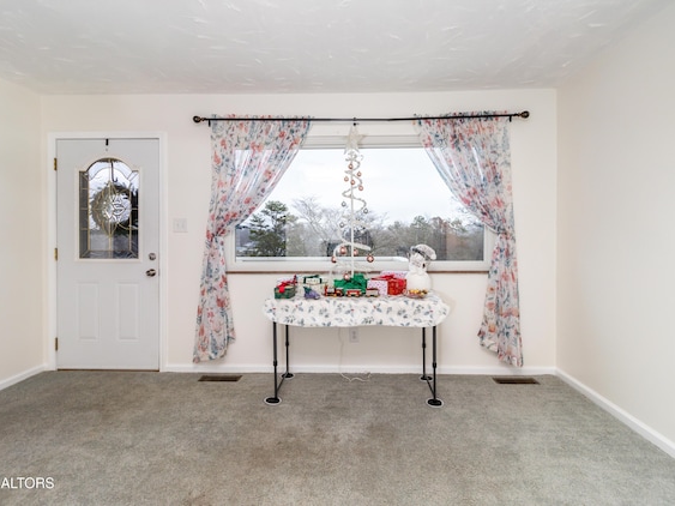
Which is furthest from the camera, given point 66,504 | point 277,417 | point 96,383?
point 96,383

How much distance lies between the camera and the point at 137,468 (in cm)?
178

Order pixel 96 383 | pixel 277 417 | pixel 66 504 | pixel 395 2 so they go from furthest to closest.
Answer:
pixel 96 383 > pixel 277 417 > pixel 395 2 > pixel 66 504

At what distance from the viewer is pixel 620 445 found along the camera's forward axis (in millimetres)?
2013

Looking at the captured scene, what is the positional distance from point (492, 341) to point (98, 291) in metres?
3.55

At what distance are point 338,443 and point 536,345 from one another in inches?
80.5

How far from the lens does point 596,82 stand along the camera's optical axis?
2491mm

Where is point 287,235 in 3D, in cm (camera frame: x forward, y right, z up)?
(314, -47, 16)

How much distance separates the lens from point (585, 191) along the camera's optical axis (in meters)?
2.61

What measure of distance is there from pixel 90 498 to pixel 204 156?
249cm

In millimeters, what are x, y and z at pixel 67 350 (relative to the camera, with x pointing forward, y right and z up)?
(3077, -2487, -900)

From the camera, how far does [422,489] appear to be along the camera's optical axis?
5.42 ft

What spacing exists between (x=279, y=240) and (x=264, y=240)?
0.15 m

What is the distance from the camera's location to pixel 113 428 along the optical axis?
7.06 ft

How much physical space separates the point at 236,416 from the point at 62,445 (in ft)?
3.25

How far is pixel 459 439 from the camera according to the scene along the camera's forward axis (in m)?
2.06

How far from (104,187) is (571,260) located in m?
4.09

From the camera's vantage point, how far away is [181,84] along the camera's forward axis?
282 cm

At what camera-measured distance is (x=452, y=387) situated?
2770mm

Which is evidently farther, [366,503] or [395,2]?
[395,2]

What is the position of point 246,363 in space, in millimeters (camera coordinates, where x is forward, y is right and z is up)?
(3070, -833, -1010)

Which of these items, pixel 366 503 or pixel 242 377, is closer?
pixel 366 503
